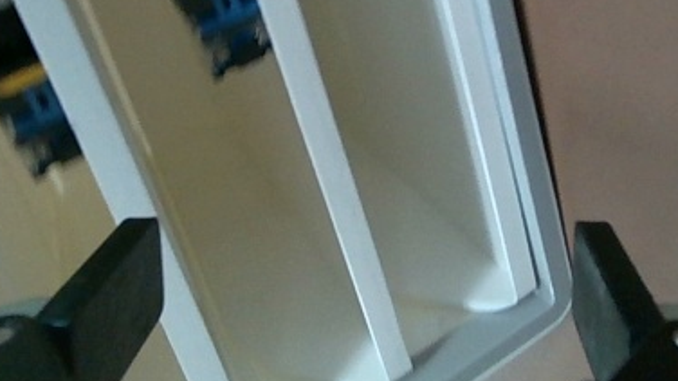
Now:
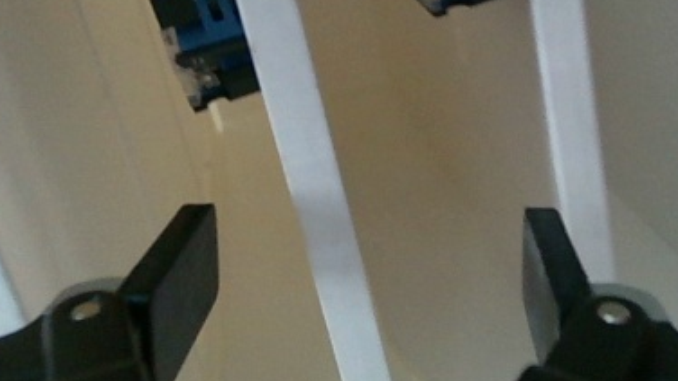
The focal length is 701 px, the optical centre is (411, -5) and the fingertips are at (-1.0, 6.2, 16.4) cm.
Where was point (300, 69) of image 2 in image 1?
[114, 137]
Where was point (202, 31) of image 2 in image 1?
[34, 119]
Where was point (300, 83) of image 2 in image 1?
[116, 148]
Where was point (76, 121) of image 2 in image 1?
out of view
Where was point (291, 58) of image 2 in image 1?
[106, 130]
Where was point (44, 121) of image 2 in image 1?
out of view
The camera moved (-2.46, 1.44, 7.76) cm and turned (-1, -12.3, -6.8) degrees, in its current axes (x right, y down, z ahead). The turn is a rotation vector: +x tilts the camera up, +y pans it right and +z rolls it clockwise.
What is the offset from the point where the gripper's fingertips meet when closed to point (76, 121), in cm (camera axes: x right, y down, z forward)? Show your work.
In image 1: out of view, so can't triangulate
Depth ≈ 19.3 cm
Right of the camera = (x - centre x) * depth / focal length = (76 - 411) * 19.3 / 701 = -9.2 cm
Down from the camera = (y - centre y) * depth / focal length = (121 - (-5)) * 19.3 / 701 = 3.5 cm
Offset = (right, down, depth) - fingertips = (-9.2, 3.5, 19.3) - (-1.0, 6.2, 16.4) = (-8.2, -2.7, 2.9) cm
Between the fingers? no
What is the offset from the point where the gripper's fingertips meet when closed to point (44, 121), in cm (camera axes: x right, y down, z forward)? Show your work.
In image 1: out of view, so can't triangulate
Depth ≈ 16.9 cm
Right of the camera = (x - centre x) * depth / focal length = (44 - 411) * 16.9 / 701 = -8.8 cm
Down from the camera = (y - centre y) * depth / focal length = (121 - (-5)) * 16.9 / 701 = 3.0 cm
Offset = (right, down, depth) - fingertips = (-8.8, 3.0, 16.9) - (-1.0, 6.2, 16.4) = (-7.8, -3.2, 0.5) cm
Between the fingers? no
